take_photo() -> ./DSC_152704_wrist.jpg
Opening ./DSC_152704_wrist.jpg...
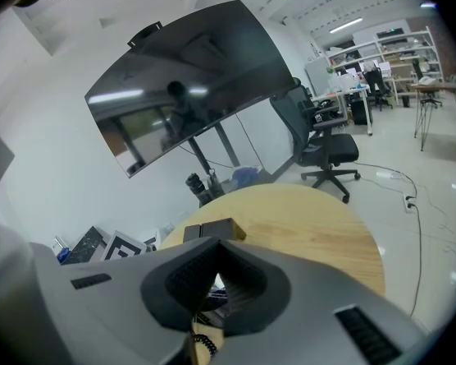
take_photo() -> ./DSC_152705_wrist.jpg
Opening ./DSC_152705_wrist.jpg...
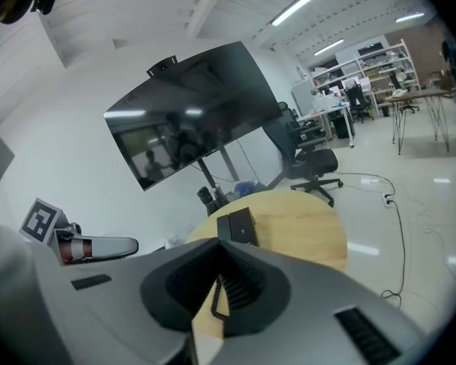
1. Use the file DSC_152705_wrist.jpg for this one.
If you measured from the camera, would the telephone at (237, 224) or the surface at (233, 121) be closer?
The telephone at (237, 224)
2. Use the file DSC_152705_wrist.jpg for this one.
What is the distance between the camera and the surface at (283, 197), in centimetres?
Roughly 48.8 cm
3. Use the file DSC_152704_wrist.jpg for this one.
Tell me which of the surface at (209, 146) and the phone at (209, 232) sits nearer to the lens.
The phone at (209, 232)
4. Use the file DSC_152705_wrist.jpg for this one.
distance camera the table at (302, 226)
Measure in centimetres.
Roughly 32.8 cm
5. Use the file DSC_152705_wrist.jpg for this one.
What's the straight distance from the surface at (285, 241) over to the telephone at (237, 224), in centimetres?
Roughly 14.3 cm
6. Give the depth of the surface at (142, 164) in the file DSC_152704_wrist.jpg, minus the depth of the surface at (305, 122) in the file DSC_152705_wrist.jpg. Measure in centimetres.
-98.6 cm
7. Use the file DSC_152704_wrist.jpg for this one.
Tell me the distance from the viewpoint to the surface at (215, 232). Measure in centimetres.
Roughly 22.1 cm
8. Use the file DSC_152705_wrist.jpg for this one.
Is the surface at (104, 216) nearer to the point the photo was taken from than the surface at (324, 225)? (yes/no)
No
